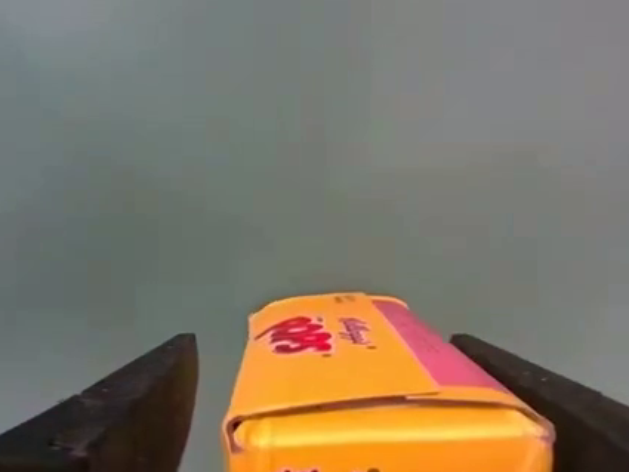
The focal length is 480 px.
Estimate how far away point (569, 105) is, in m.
0.121
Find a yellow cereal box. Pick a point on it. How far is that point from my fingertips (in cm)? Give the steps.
Where the fingertips would meet: at (325, 355), depth: about 11.0 cm
Yellow cereal box: at (379, 422), depth: about 6.3 cm
Forward = object depth - fingertip depth = 6.3 - 11.0 = -4.7 cm
Right of the fingertips: about 0.3 cm
Down from the fingertips: about 0.1 cm
Distance = sqrt(forward^2 + right^2 + down^2) = sqrt((-4.7)^2 + 0.3^2 + 0.1^2) = 4.7 cm
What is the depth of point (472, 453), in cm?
6.1
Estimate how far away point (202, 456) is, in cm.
14.0
